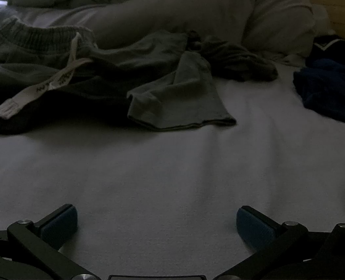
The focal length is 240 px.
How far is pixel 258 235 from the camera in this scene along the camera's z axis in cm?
10.2

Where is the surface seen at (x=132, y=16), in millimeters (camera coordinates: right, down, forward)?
(-96, -312, 558)

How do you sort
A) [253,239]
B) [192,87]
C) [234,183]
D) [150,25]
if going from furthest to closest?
[150,25]
[192,87]
[234,183]
[253,239]

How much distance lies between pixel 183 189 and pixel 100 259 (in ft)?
0.24

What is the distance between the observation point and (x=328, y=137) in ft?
0.80

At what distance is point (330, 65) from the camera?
0.40m

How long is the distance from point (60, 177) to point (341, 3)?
127.8cm

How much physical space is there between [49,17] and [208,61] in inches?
18.76

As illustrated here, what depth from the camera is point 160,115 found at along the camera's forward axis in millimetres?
258

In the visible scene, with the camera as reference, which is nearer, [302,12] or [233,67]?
[233,67]

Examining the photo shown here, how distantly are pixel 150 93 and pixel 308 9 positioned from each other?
69.7cm

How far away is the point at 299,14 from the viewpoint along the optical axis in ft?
2.08

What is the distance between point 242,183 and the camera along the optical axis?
0.557 ft

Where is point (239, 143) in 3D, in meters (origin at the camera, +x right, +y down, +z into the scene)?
(0.061, 0.003, 0.218)

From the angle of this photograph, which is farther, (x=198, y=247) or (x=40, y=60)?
(x=40, y=60)

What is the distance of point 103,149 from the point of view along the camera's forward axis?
0.20 m

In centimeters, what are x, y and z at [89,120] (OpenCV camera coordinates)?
(-8.6, -2.1, 24.5)

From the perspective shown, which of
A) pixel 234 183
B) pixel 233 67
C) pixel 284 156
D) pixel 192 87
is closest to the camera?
pixel 234 183

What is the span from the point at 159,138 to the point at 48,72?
0.812ft

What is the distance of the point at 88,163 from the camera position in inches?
7.15

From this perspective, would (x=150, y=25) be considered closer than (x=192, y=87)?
No

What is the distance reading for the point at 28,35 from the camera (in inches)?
13.23

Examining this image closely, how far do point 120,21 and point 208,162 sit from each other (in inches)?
20.00
